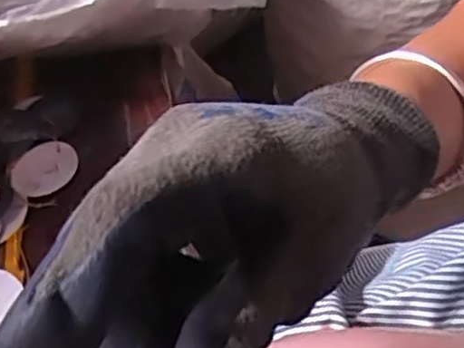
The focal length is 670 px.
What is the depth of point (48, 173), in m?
0.526
